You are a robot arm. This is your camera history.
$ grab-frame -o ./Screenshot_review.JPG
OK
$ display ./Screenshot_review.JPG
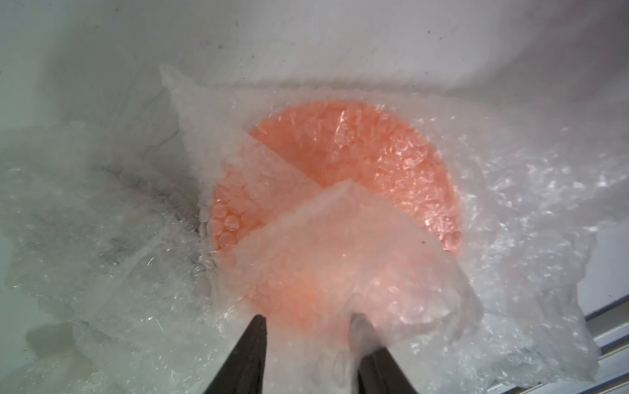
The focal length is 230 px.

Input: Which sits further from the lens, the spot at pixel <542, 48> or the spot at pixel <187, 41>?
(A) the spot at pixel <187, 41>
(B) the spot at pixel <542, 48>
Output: (A)
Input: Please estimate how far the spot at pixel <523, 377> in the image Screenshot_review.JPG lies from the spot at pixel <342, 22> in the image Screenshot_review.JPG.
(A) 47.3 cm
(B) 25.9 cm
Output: (B)
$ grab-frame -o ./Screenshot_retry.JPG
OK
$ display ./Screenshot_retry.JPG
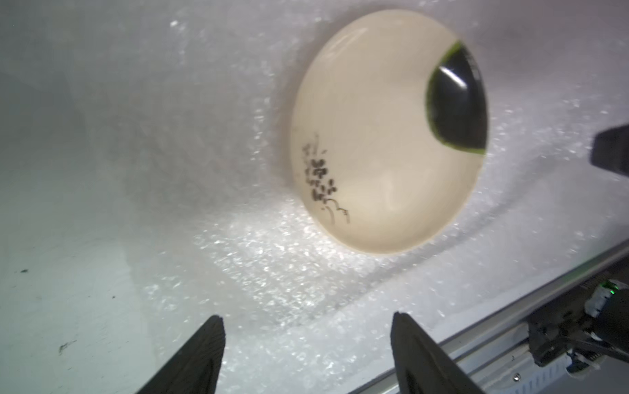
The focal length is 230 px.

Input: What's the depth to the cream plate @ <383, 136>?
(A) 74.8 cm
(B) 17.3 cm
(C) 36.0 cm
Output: (B)
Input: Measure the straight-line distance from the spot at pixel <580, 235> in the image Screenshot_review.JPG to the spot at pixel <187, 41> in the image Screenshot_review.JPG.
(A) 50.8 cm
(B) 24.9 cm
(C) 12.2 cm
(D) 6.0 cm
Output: (B)
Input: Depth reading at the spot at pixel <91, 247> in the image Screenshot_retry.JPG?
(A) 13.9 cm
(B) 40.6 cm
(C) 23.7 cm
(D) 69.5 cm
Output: (A)
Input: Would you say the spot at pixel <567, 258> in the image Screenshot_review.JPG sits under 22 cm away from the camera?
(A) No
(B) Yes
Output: (B)
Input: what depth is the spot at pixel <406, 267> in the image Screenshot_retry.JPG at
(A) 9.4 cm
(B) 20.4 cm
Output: (B)
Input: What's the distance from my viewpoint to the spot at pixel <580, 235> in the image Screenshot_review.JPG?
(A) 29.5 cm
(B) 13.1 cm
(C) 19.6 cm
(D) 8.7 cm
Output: (B)
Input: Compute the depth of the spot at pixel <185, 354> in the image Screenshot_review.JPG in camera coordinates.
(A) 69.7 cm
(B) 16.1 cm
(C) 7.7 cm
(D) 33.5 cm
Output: (B)
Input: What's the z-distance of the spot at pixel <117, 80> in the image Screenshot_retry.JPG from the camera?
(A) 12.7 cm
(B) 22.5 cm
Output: (A)
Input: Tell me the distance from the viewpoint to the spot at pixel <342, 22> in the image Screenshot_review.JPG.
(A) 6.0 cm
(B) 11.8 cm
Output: (B)
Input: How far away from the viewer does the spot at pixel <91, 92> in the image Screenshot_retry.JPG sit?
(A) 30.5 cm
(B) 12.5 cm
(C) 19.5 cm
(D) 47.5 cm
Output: (B)
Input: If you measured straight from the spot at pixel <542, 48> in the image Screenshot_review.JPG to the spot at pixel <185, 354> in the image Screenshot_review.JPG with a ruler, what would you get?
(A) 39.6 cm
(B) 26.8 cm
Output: (B)
